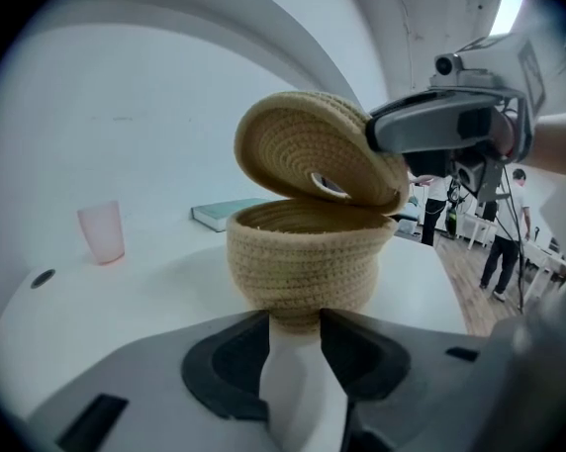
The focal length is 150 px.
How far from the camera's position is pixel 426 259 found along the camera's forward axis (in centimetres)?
22.5

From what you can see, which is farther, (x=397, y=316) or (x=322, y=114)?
(x=397, y=316)

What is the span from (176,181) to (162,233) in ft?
0.495

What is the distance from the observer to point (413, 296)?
0.464ft

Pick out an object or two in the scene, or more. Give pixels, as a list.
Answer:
- box (306, 258)

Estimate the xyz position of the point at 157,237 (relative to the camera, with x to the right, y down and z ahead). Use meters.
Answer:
(-0.281, 0.023, 0.283)

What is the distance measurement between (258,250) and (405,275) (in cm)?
23.6

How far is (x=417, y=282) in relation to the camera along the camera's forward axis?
16.6cm

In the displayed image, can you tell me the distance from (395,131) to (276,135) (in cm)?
8.2

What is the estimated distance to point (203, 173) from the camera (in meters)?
0.414

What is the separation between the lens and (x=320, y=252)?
8.3 centimetres

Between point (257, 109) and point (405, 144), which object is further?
point (257, 109)

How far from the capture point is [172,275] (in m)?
0.175

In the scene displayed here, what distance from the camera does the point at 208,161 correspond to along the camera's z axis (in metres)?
0.415

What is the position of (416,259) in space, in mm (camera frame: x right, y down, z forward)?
(263, 64, 227)

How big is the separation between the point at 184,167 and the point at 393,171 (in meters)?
0.468

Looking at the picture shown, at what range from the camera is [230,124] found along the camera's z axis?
16.88 inches
